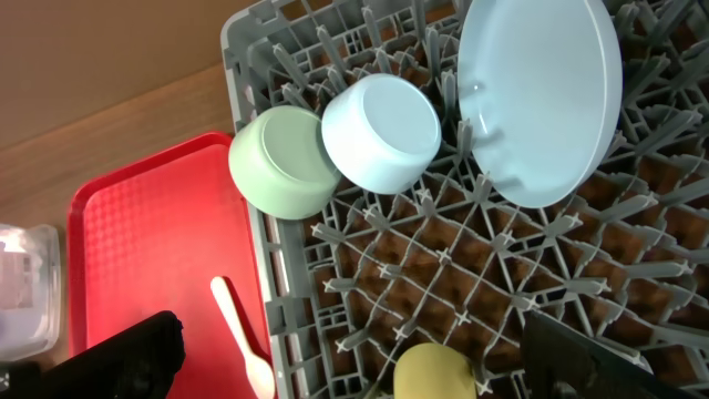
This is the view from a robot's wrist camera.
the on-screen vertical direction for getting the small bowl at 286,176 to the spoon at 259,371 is down
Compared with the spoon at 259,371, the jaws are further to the right in the image.
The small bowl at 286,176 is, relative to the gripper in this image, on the left.
